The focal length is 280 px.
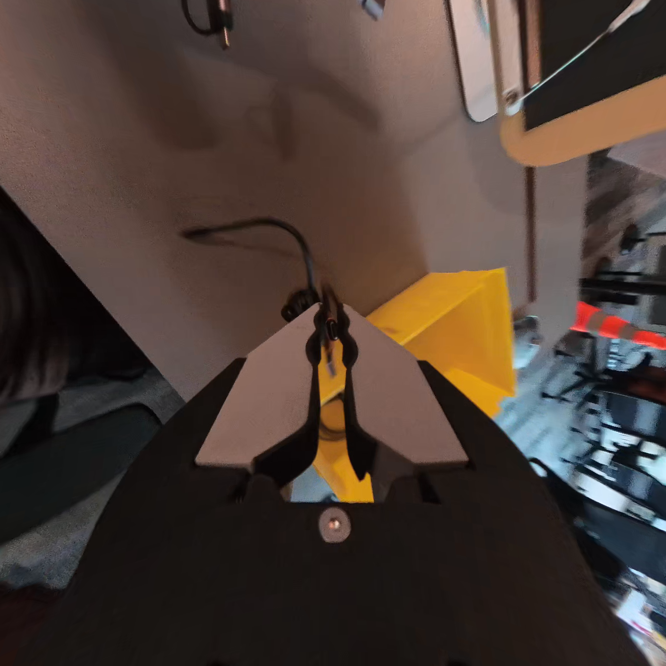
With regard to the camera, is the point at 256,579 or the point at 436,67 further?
the point at 436,67

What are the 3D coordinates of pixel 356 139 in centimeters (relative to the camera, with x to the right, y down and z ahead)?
(2.6, -20.8, 30.0)

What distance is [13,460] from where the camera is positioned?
294 mm

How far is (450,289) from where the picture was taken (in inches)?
12.93

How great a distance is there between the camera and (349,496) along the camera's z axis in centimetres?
33.6

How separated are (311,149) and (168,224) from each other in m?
0.157

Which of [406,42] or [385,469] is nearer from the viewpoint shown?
[385,469]

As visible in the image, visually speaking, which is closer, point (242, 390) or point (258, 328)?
point (242, 390)

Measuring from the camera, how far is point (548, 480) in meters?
1.612

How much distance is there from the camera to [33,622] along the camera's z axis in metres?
0.230

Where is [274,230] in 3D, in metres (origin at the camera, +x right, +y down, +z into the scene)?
(-0.060, -0.105, 0.288)

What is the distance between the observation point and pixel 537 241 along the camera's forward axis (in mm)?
498

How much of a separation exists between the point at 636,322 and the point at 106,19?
41.72 inches

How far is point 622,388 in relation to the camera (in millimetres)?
2002

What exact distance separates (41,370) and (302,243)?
36.6 cm

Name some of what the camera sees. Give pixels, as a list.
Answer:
- black cable plug (332, 329)

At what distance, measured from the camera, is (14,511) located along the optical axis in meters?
0.308
